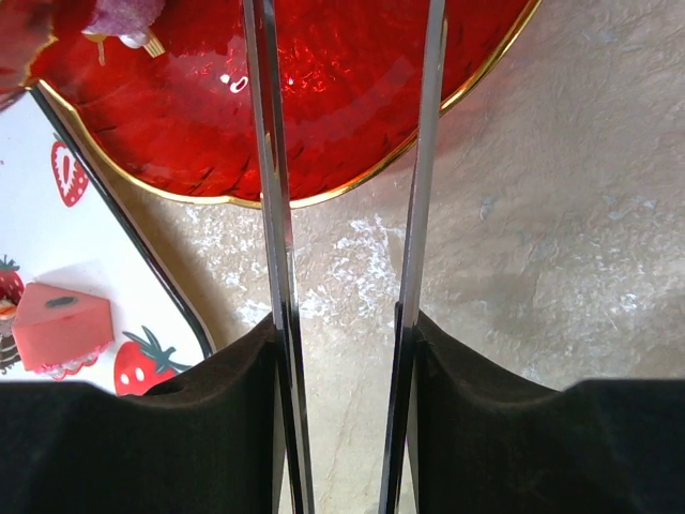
L/R offset from the fingertips to the white strawberry-print tray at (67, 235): left 174 mm
fingertip plane to the white strawberry-print tray: 94 mm
